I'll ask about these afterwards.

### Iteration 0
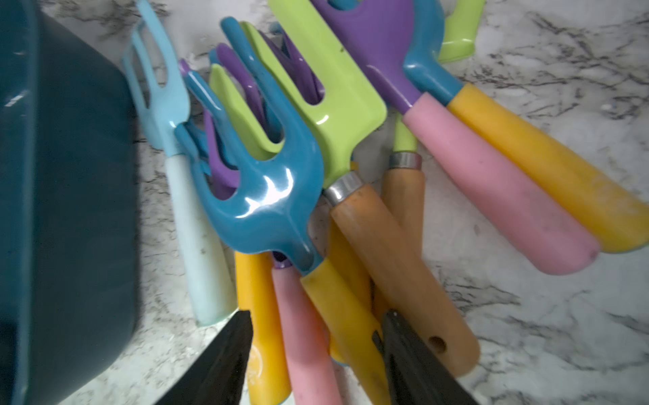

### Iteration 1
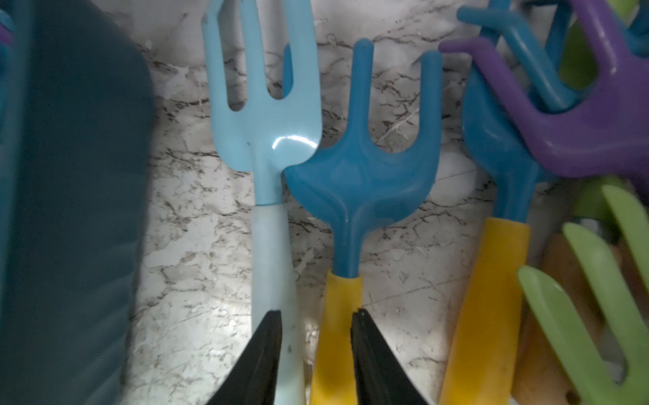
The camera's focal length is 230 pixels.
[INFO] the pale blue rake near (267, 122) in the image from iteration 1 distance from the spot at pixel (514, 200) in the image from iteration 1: 0.122 meters.
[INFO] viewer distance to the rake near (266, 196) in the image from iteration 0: 0.105 meters.
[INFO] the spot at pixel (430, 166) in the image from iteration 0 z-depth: 0.141 meters.
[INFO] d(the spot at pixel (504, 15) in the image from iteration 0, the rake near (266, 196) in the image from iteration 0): 0.179 meters.
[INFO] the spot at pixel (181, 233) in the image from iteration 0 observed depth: 0.147 meters.
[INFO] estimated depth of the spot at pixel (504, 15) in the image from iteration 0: 0.141 meters.
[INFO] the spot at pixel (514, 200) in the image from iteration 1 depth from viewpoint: 0.107 meters.
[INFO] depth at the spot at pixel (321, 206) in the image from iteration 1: 0.109 meters.
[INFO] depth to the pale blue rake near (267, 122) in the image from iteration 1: 0.108 meters.
